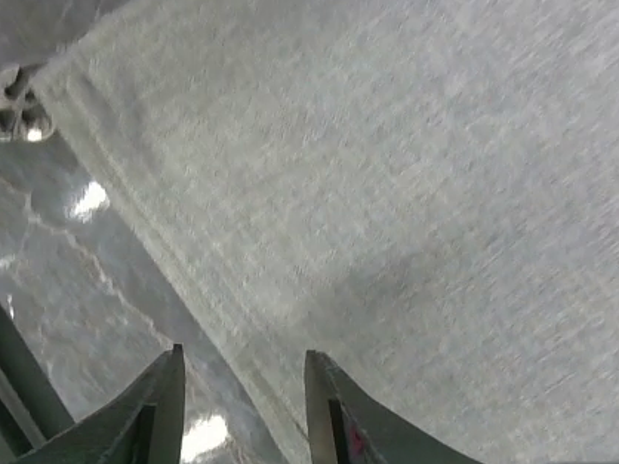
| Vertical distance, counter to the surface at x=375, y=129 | 0 centimetres. |
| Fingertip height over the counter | 5 centimetres. |
